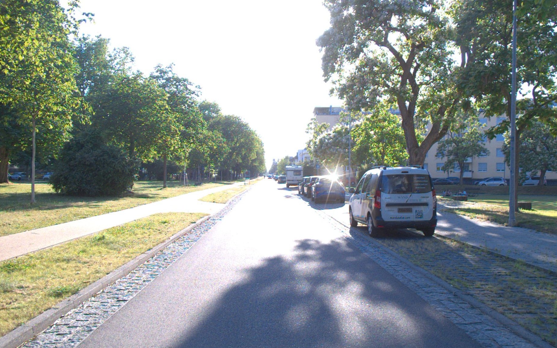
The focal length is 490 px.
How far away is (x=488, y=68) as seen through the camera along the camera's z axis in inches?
629

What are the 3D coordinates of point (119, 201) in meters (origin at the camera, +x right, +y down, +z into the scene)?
(-7.63, 1.27, 23.62)

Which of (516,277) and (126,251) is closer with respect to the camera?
(516,277)

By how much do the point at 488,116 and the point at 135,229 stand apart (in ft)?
42.7

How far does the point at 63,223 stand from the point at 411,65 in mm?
20647

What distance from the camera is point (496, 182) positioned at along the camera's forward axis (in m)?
76.2

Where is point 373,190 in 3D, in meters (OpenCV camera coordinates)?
(2.50, 0.41, 12.91)

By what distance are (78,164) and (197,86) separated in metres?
15.8

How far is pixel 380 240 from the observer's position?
475 inches

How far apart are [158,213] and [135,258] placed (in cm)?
989

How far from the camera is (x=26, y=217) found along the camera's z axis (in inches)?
566

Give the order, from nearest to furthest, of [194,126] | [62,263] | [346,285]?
[346,285], [62,263], [194,126]

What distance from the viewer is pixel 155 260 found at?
30.5 feet

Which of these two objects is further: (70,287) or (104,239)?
(104,239)

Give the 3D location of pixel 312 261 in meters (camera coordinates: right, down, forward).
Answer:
(0.62, 1.52, 8.90)

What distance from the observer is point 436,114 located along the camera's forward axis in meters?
26.4

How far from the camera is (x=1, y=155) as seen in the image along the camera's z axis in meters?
45.1

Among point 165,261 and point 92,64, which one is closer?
point 165,261

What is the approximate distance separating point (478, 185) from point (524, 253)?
220 feet

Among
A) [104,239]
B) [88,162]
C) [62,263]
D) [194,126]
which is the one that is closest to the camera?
[62,263]

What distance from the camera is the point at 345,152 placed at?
150 feet

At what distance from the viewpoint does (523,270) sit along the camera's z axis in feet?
26.1

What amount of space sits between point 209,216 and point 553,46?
43.5ft
